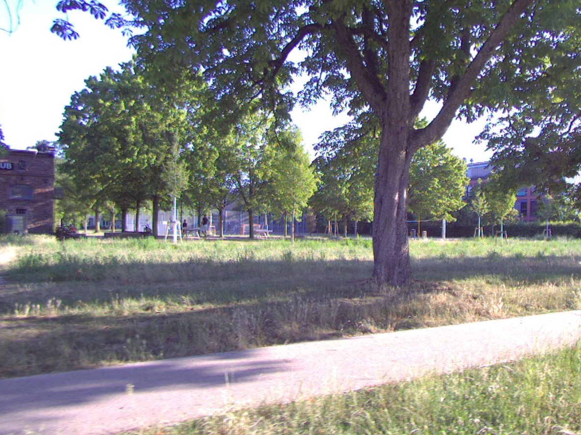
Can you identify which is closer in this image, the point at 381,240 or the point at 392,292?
the point at 392,292

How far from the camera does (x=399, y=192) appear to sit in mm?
9128

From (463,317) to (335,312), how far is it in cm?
199

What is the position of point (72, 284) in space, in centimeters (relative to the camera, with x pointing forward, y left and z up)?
(924, 401, -120)

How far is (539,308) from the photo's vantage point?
26.3ft

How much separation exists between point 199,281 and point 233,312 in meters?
3.23

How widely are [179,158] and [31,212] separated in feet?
67.9

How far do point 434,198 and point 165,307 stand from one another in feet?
111

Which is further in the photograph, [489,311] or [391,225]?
[391,225]

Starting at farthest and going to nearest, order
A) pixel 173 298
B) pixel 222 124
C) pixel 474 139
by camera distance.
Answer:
pixel 474 139
pixel 222 124
pixel 173 298

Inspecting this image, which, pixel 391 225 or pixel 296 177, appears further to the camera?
pixel 296 177

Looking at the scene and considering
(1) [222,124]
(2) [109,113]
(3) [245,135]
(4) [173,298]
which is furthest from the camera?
(3) [245,135]

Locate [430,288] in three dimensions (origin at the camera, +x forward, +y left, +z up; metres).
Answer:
(8.47, -2.54, -1.23)

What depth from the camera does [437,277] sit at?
9.54 metres

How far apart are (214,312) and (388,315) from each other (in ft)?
8.46

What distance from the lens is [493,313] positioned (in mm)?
7491

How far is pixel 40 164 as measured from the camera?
40834 mm

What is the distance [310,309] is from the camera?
7.02 meters

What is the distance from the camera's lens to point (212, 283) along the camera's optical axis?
923 centimetres

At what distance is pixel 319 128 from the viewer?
13348 mm

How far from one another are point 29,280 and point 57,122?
2628 cm

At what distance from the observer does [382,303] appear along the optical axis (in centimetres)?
751

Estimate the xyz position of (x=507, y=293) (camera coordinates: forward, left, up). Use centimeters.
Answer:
(860, -402, -136)
